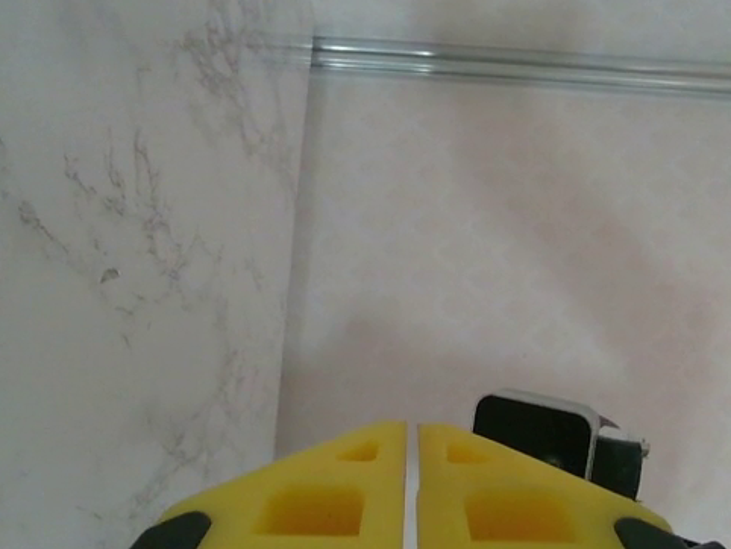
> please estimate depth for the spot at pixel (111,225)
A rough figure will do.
approx. 24 centimeters
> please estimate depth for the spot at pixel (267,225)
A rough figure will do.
approx. 54 centimeters
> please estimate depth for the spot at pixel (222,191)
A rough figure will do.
approx. 39 centimeters
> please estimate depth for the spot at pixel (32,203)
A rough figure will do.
approx. 19 centimeters
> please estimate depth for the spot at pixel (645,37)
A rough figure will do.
approx. 69 centimeters
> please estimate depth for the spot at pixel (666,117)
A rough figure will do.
approx. 75 centimeters
